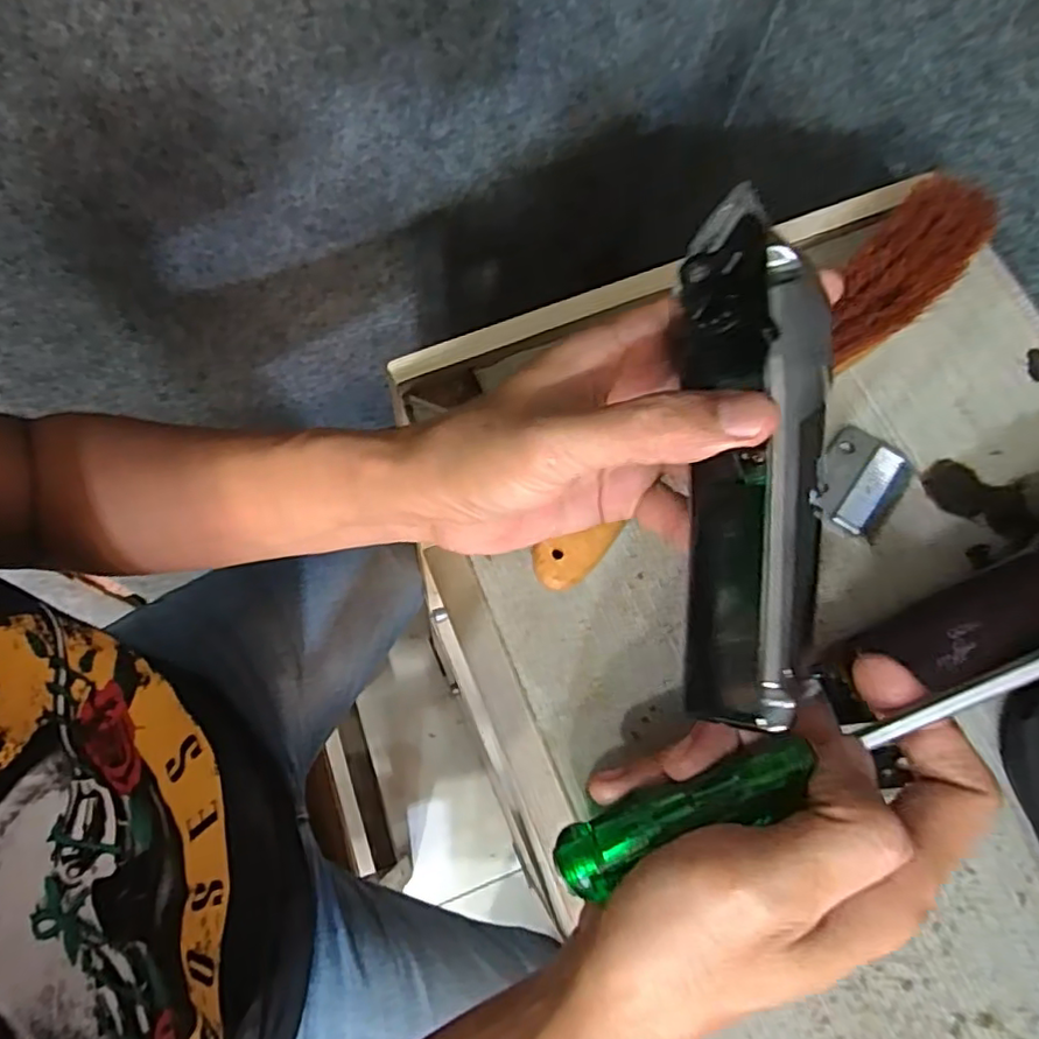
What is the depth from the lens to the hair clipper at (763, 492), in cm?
21.7
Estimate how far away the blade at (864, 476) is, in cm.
31.3
